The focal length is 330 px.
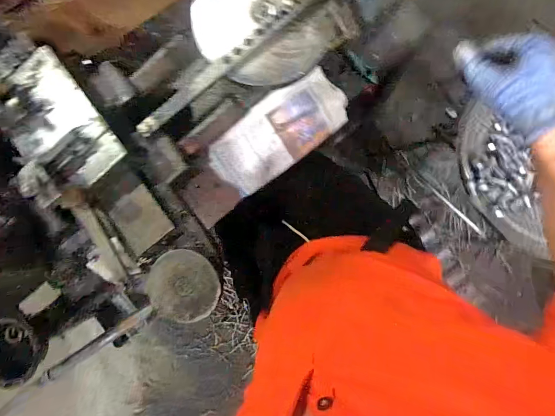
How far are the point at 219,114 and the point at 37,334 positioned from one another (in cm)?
58.2

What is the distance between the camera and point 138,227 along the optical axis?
464mm

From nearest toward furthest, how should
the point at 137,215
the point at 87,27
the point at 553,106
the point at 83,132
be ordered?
the point at 553,106, the point at 83,132, the point at 137,215, the point at 87,27

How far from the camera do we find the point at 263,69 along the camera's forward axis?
0.450 metres

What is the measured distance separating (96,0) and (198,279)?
46.9 cm

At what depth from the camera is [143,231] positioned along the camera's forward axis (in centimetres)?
46.1

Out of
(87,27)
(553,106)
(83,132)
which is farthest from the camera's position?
(87,27)

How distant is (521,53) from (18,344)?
0.917 meters

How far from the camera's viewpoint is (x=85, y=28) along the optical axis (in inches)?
21.10

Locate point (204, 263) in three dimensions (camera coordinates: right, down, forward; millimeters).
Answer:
(-97, 74, 441)

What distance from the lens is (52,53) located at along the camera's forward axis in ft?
1.382

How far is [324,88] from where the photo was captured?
0.549 m

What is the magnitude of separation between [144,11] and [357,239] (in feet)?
1.772

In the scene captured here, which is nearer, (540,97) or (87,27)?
(540,97)

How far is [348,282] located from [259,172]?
24.6 centimetres

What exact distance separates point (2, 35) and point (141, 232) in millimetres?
314

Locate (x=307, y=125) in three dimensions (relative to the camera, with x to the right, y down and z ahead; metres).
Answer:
(0.052, -0.141, 0.572)

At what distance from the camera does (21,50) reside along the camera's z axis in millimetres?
464

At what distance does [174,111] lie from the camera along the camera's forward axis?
46.2 centimetres

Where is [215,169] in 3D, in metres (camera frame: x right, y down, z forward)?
(-0.107, -0.067, 0.573)

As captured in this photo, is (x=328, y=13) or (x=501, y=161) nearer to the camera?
(x=328, y=13)

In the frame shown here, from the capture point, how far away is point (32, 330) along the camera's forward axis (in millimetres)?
657

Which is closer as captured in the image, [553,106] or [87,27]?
[553,106]
